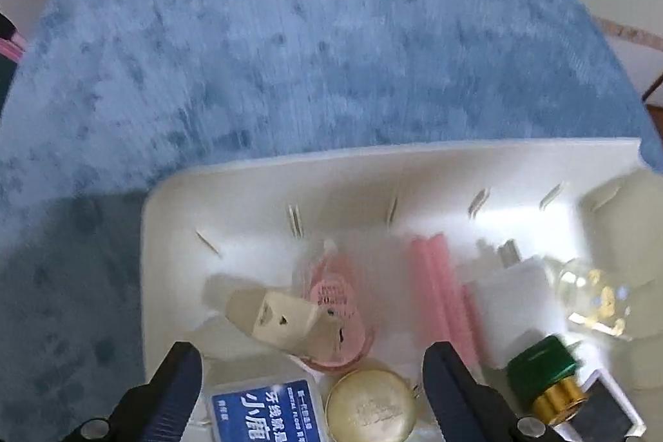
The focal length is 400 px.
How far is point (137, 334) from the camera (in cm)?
23.9
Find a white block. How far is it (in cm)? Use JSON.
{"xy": [508, 292], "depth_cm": 20.5}
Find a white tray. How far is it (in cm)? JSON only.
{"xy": [153, 267], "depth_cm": 17.0}
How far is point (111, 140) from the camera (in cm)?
28.2
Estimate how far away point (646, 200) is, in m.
0.193
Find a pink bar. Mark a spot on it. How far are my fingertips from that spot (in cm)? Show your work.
Where the fingertips would meet: at (308, 349), depth ≈ 13.1 cm
Pink bar: at (436, 292), depth ≈ 22.2 cm
Ahead = object depth − fingertip depth = 22.2 − 13.1 = 9.1 cm
Right of the fingertips ≈ 7.4 cm
Down from the fingertips ≈ -0.8 cm
Total distance = √(ahead² + right² + down²) = √(9.1² + 7.4² + (-0.8)²) = 11.8 cm
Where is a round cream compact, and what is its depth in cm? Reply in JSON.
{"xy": [372, 411], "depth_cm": 20.5}
